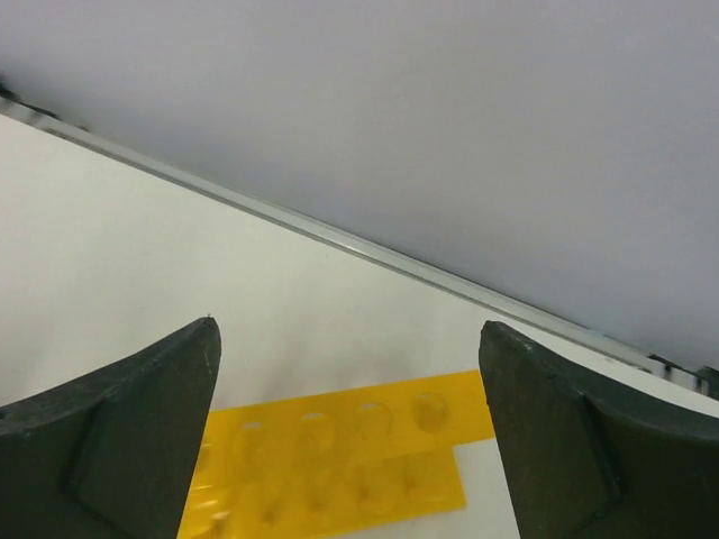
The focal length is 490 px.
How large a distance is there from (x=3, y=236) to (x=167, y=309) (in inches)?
5.46

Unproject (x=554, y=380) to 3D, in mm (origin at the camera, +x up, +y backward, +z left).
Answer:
(-22, -95, -38)

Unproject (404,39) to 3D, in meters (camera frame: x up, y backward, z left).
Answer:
(0.135, -0.286, -0.027)

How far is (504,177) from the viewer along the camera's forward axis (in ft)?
1.155

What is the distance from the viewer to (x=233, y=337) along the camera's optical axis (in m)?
0.360

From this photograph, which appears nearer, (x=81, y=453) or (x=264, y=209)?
(x=81, y=453)

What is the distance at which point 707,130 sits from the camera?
0.269m

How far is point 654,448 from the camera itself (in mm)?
63

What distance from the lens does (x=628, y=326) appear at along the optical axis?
44.7 cm

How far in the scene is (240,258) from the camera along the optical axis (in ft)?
1.273

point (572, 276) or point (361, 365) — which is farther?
point (572, 276)

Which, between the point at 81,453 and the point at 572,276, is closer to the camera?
the point at 81,453

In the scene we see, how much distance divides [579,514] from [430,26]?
261 mm

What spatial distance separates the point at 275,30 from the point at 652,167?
0.827ft

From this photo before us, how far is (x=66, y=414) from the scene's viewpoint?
74 mm

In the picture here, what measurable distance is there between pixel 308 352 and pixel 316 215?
0.150 meters

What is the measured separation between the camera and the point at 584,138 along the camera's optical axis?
0.301 m
